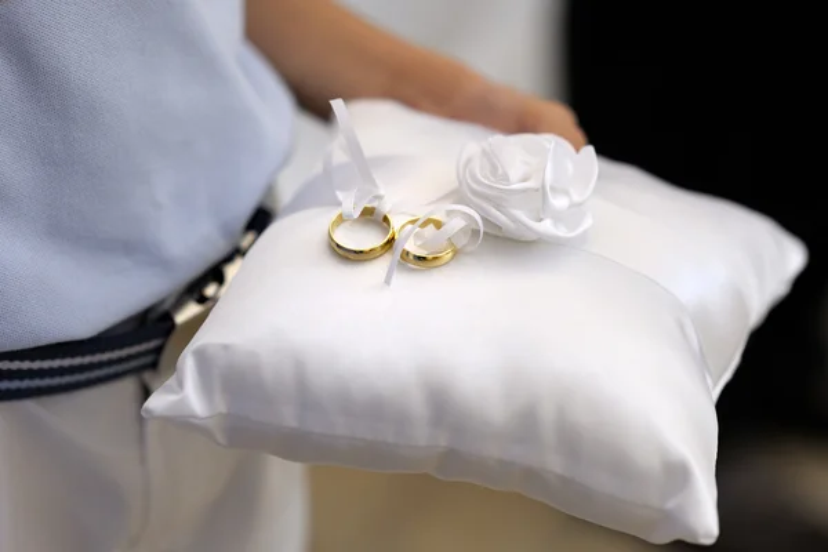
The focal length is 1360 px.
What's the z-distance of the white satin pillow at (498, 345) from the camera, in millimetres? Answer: 426 millimetres
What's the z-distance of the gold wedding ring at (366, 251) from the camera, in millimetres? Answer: 445 millimetres
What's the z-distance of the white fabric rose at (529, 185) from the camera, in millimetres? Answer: 449 millimetres
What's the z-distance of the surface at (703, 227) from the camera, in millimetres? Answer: 493 millimetres
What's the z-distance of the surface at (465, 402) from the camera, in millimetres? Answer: 424 millimetres
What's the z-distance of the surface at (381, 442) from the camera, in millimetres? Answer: 435 millimetres
